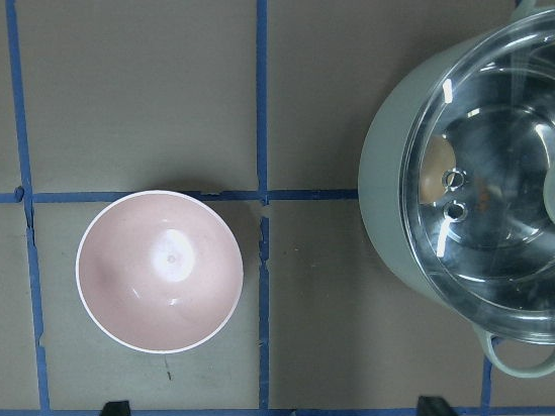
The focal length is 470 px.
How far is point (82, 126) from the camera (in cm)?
45.9
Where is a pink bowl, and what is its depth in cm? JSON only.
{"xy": [158, 268], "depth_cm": 47.3}
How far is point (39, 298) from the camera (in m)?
0.489
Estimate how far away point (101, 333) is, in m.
0.495
